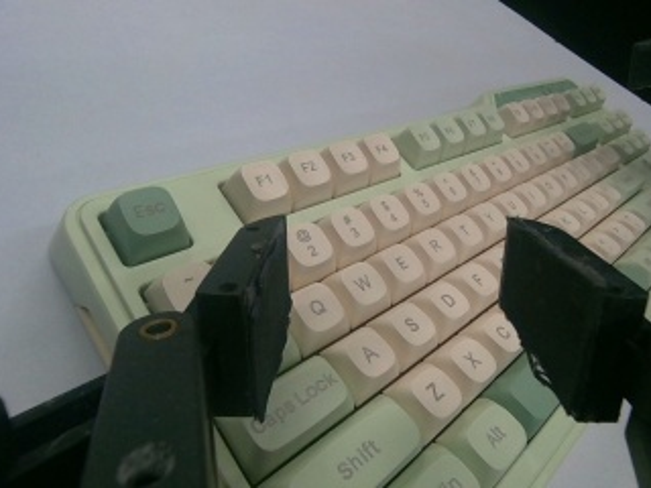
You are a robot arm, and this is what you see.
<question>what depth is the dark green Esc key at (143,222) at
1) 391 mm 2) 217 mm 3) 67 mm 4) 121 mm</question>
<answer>4)</answer>
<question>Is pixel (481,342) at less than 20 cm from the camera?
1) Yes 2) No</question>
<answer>1)</answer>
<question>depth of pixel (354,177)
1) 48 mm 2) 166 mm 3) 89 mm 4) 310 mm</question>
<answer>2)</answer>
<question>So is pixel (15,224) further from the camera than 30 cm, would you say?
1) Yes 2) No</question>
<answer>2)</answer>
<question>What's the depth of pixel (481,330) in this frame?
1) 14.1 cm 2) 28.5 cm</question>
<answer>1)</answer>
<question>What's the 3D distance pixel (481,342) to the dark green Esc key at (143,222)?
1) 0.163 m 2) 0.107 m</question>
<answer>2)</answer>
